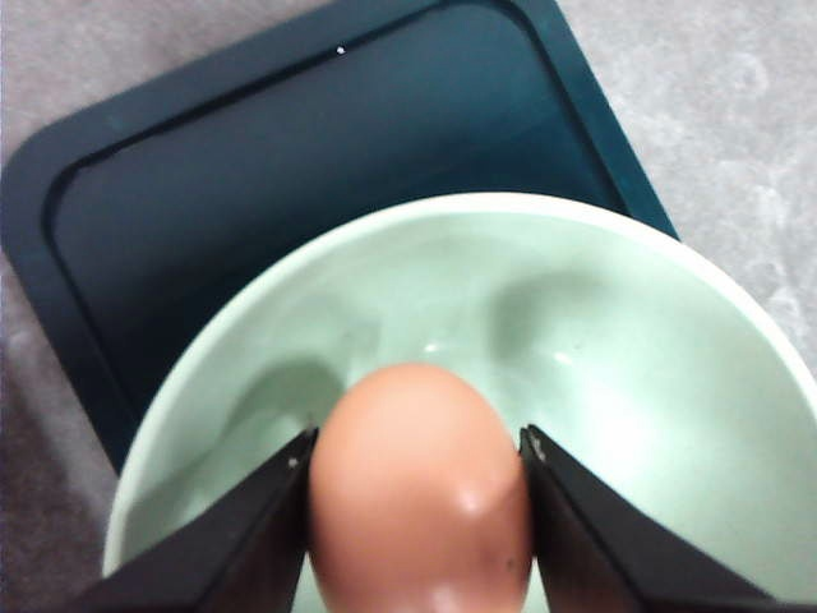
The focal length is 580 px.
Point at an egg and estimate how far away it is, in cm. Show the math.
Pixel: (421, 503)
Edge pixels: (309, 488), (526, 488)
Apparent size = 526 - 309 = 217 px
Actual size ≈ 3.9 cm
Distance from the camera = focal length * actual size / apparent size = 580 * 3.9 / 217 = 10.4 cm
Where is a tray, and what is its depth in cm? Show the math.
Pixel: (148, 203)
Edge pixels: (38, 314), (594, 80)
Apparent size = sqrt((594 - 38)^2 + (314 - 80)^2) = 603 px
Actual size ≈ 16.3 cm
Distance from the camera = focal length * actual size / apparent size = 580 * 16.3 / 603 = 15.7 cm
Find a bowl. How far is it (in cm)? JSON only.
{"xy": [594, 328], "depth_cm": 14.0}
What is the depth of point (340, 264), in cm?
10.9
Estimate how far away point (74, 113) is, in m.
0.153
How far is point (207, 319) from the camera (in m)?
0.155
